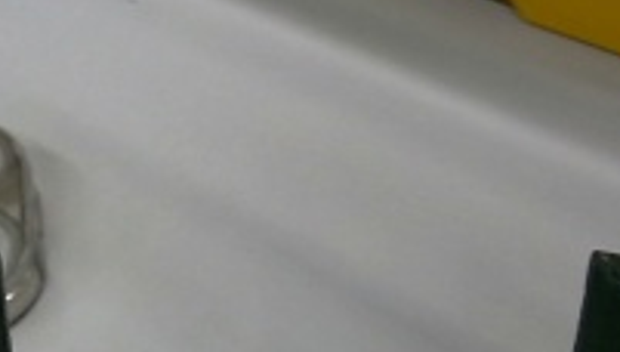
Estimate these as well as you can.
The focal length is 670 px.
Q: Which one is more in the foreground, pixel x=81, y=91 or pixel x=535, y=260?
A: pixel x=535, y=260
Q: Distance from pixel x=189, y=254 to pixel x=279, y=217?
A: 2.7 centimetres
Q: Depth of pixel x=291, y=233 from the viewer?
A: 18.0 centimetres
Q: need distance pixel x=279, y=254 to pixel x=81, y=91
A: 9.0 centimetres
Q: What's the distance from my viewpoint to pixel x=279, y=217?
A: 18.4 centimetres
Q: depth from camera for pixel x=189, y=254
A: 17.4 centimetres
